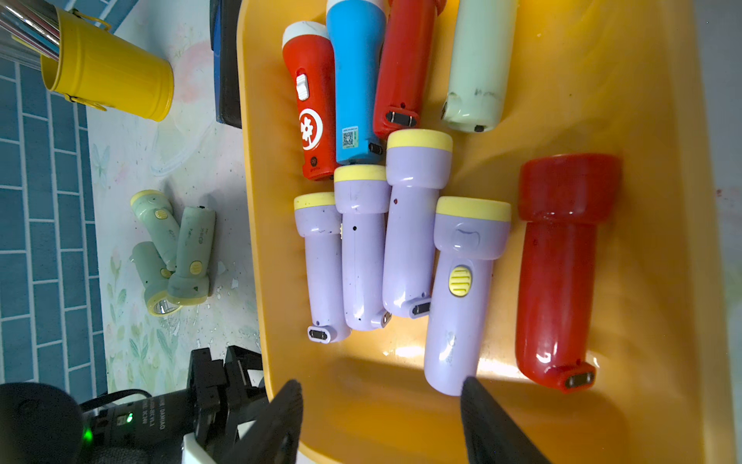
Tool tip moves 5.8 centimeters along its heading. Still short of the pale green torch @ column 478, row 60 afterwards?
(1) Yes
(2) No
1

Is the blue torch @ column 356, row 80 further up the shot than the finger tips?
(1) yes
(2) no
1

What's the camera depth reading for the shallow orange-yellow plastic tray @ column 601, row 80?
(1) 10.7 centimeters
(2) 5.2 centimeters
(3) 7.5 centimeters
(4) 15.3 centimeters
4

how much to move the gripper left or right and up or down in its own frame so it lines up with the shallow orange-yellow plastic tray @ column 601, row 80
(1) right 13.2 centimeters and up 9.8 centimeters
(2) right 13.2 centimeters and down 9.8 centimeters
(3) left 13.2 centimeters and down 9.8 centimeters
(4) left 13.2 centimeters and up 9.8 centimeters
1

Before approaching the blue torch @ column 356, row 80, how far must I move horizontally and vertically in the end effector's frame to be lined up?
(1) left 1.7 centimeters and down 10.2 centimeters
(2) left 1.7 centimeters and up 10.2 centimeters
2

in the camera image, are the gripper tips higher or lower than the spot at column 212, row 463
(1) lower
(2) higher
2

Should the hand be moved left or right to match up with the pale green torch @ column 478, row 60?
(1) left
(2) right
2

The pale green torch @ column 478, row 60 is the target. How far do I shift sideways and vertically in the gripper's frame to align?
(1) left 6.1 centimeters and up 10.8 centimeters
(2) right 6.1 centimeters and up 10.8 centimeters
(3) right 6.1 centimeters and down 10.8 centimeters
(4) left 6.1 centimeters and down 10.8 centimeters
2

